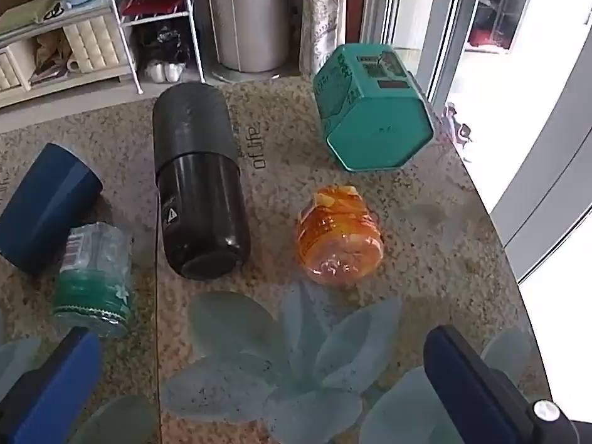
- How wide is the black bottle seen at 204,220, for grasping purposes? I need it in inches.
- about 2.7 in
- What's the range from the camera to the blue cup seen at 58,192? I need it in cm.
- about 31.4 cm
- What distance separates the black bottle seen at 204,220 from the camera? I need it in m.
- about 0.278 m
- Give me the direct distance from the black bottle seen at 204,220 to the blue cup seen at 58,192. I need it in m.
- about 0.151 m
